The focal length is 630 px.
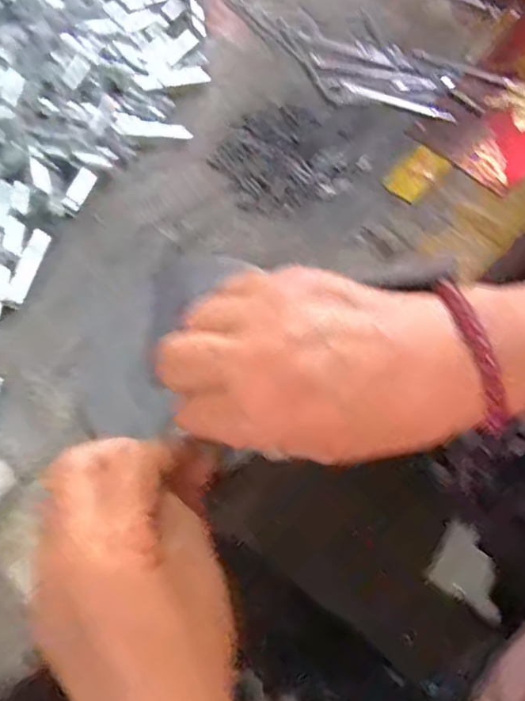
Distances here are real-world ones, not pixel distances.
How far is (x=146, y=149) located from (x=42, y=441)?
0.672 feet

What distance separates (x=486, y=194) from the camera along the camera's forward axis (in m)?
0.394

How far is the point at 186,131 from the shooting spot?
44.0 cm

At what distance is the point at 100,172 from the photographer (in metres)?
0.430

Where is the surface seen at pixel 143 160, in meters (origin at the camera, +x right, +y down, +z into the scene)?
(-0.082, -0.134, 0.439)

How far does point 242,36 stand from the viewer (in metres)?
0.475

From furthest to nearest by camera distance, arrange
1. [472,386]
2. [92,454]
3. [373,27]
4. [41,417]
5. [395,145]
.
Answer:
[373,27] > [395,145] > [41,417] > [92,454] > [472,386]

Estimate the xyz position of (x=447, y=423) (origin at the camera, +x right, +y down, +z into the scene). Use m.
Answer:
(0.076, 0.029, 0.257)

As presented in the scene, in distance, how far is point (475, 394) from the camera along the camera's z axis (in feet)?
0.829

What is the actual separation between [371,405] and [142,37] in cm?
35.3

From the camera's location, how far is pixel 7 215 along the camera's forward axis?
0.410 metres

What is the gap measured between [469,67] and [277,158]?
0.526 feet

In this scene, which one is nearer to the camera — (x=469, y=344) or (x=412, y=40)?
(x=469, y=344)

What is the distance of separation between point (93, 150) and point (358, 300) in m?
0.248

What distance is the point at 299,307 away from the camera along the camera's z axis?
0.880 ft

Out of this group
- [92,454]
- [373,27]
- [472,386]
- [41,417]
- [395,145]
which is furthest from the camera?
[373,27]

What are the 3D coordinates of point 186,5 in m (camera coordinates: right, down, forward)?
(-0.060, -0.274, 0.480)

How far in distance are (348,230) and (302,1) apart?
0.218 m

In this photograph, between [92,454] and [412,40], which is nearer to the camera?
[92,454]

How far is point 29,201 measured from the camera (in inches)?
16.37

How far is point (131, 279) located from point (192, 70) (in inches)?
6.95

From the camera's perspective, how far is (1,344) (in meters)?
0.393

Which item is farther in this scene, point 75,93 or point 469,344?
point 75,93
